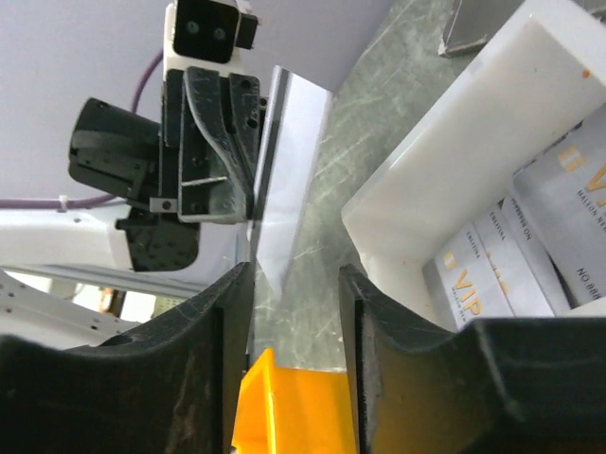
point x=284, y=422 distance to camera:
24.5cm
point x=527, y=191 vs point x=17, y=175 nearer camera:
point x=527, y=191
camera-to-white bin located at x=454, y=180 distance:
19.7cm
